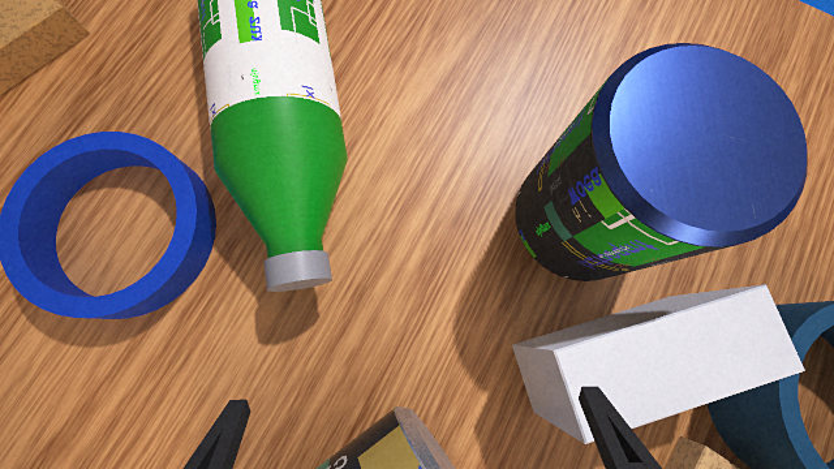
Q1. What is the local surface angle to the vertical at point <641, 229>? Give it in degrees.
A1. 1

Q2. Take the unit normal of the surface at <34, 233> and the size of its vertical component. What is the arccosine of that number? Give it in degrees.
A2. 90

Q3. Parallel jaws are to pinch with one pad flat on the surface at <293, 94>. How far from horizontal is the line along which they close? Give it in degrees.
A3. 63

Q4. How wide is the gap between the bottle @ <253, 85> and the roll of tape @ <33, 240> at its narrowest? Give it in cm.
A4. 1.7

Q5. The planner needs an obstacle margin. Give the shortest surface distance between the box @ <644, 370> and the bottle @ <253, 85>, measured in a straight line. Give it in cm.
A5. 9.7

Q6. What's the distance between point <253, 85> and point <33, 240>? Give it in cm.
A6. 14.4

